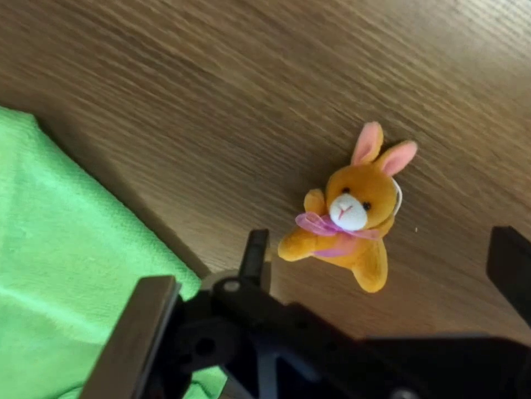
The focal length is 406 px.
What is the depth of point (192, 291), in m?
0.24
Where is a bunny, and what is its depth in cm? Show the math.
Location: (355, 210)
Endpoints: (332, 263), (382, 132)
Size in pixels = √((382 - 332)² + (263 - 132)²) = 140 px
Actual size ≈ 7.4 cm
Distance from the camera = focal length · actual size / size in pixels = 406 · 7.4 / 140 = 21.5 cm
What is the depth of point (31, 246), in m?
0.23
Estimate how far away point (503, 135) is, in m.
0.22
